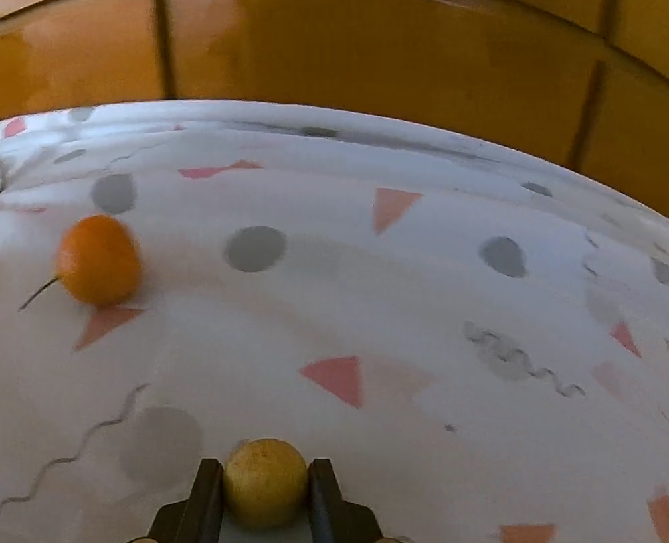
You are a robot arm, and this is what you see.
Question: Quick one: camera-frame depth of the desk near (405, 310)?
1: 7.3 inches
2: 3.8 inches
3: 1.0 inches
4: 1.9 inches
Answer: 1: 7.3 inches

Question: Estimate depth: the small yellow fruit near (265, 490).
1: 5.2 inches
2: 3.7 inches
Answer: 2: 3.7 inches

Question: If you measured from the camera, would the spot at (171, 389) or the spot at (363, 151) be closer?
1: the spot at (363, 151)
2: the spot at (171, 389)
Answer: 2: the spot at (171, 389)

